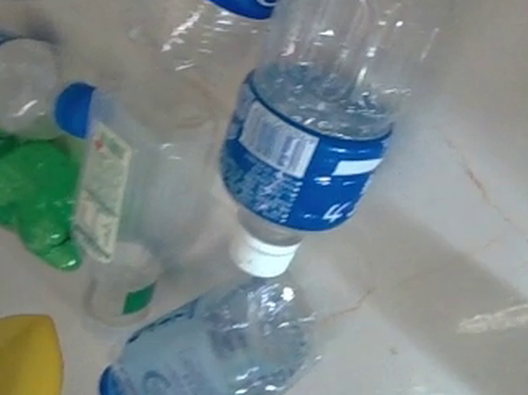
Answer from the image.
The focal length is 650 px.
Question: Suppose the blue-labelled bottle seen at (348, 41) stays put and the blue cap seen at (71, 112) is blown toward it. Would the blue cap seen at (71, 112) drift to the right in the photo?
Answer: yes

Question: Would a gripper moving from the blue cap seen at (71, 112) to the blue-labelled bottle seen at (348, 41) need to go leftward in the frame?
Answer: no

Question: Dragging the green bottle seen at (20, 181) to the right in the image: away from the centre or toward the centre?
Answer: toward the centre

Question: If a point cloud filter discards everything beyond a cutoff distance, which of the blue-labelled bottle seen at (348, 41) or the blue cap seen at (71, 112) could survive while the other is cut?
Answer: the blue-labelled bottle

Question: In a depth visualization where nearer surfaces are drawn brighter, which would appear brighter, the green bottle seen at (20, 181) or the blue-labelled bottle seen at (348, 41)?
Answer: the blue-labelled bottle

